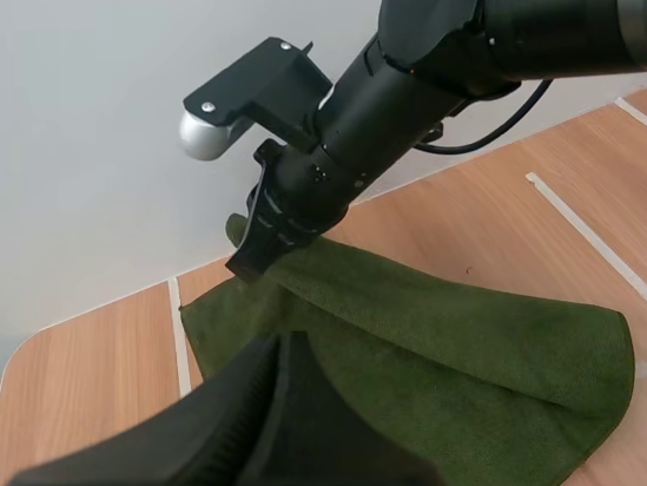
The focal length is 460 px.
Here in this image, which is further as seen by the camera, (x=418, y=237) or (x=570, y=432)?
(x=418, y=237)

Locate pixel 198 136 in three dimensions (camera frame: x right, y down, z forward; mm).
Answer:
(-65, -56, 240)

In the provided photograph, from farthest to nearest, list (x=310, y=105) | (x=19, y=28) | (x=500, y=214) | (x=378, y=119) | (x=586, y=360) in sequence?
1. (x=500, y=214)
2. (x=586, y=360)
3. (x=19, y=28)
4. (x=310, y=105)
5. (x=378, y=119)

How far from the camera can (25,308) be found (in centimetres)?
53.7

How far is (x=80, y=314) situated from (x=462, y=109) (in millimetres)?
524

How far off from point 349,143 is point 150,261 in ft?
1.221

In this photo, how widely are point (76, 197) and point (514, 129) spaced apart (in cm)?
49.9

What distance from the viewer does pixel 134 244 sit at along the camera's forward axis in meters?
0.516

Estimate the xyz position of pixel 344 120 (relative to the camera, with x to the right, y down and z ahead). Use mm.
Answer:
(11, -66, 245)

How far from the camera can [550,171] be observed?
53.0 centimetres

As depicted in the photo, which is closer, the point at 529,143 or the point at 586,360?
the point at 586,360

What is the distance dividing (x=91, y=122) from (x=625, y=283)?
50.8 cm

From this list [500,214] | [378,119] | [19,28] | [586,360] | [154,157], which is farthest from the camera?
[500,214]

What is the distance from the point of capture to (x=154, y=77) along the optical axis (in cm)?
38.8

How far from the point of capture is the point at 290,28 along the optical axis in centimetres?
39.2

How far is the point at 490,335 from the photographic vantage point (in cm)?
40.9

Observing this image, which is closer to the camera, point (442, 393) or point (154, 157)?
point (442, 393)

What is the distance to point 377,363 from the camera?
1.392 ft

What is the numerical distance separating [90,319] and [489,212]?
0.491 m

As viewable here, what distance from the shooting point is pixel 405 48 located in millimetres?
206

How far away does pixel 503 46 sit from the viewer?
0.604 feet

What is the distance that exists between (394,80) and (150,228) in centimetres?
36.9

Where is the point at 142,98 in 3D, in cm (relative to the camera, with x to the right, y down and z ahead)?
(-15.8, -12.6, 39.8)
